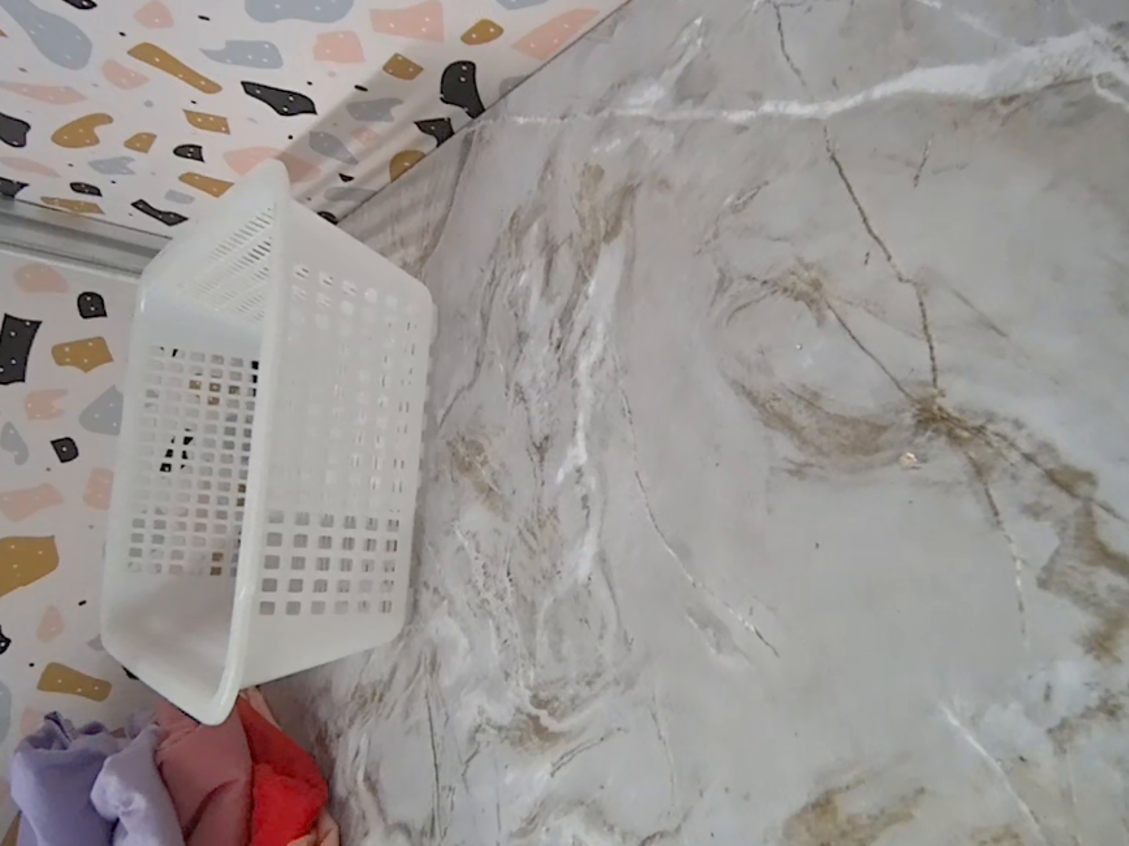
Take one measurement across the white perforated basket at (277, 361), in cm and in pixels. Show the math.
True size ≈ 21.8 cm
Opposite edges: (244, 685), (295, 202)
Size in the image = √((295 − 244)² + (685 − 202)²) = 486 px
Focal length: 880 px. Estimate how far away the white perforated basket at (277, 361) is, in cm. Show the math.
Distance = focal length × true size / size in the image = 880 × 21.8 / 486 = 39.5 cm
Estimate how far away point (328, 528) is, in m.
0.441
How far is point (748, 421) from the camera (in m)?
0.314
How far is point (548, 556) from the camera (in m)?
0.402
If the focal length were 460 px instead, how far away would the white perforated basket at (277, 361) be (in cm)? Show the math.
Distance = focal length × true size / size in the image = 460 × 21.8 / 486 = 20.6 cm
